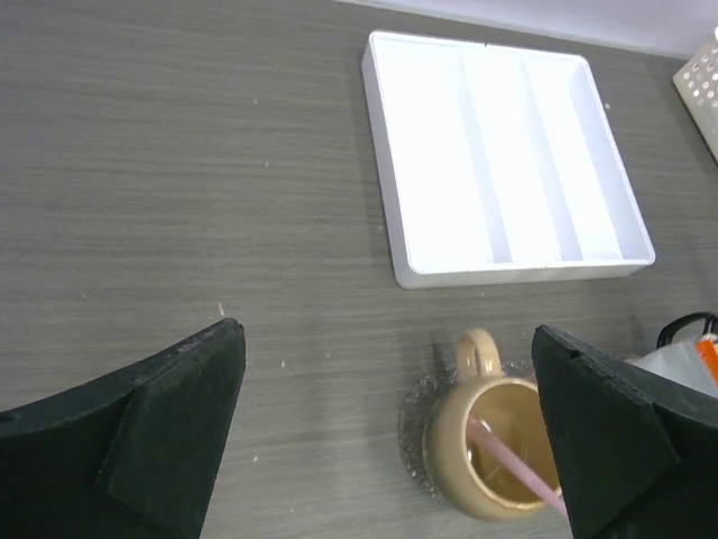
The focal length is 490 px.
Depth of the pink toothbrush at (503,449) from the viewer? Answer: approx. 0.34m
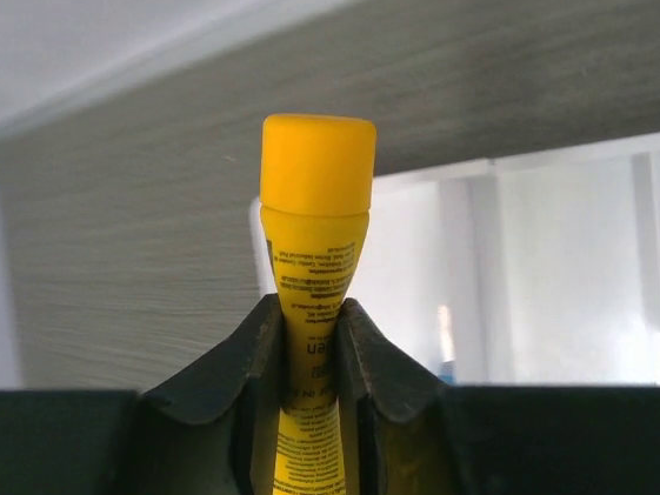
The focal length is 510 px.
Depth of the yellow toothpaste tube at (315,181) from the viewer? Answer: approx. 0.12m
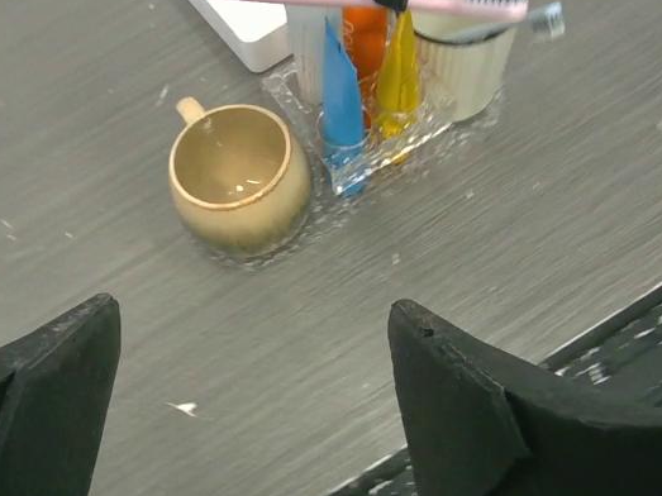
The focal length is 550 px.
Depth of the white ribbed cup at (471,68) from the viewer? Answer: approx. 0.40m
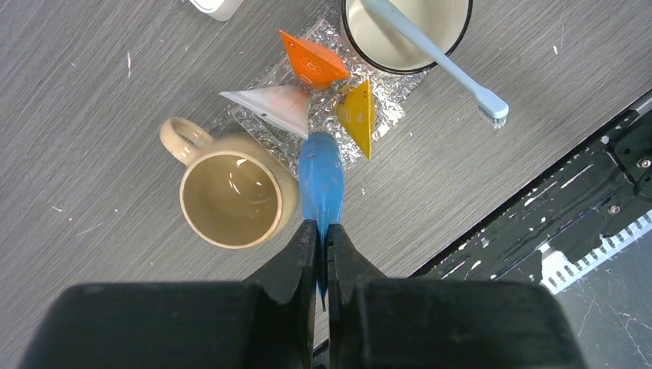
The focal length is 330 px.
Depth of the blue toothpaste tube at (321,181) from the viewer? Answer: approx. 0.15m
